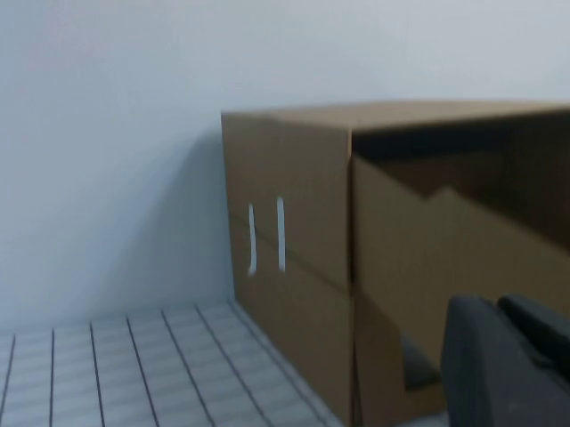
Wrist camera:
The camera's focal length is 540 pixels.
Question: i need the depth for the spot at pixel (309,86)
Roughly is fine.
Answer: 0.66 metres.

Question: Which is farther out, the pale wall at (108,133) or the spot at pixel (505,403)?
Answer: The pale wall at (108,133).

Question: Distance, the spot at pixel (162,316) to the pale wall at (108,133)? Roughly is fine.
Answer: 0.24 metres.

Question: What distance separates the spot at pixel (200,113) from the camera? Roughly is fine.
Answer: 0.63 metres.

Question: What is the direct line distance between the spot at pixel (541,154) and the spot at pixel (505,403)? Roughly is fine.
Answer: 0.51 metres.

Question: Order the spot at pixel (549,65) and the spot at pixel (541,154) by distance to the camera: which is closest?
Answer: The spot at pixel (541,154).

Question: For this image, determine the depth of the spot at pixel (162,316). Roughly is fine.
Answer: 0.69 metres.

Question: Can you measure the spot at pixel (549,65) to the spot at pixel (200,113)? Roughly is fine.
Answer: 0.49 metres.

